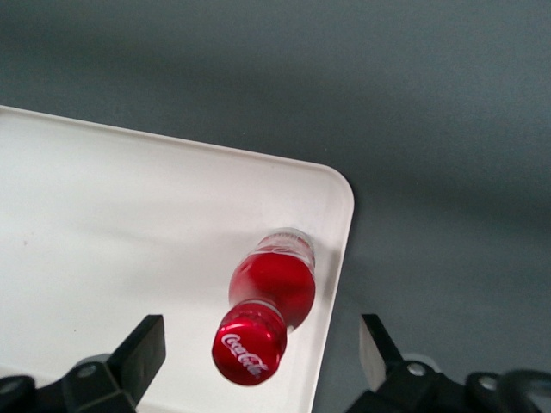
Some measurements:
Not the pixel distance, the real one: how far is pixel (205,148) from the tray at (103,215)?
Answer:
12.1 centimeters
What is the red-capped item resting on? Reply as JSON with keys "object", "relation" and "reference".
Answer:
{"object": "Coca-Cola bottle", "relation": "on", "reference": "white tray"}
Measure the straight-line distance from the coke bottle at (268,304) to pixel (48,196).
Answer:
29.5 centimeters
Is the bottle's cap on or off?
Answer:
on
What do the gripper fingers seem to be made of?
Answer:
black plastic or metal
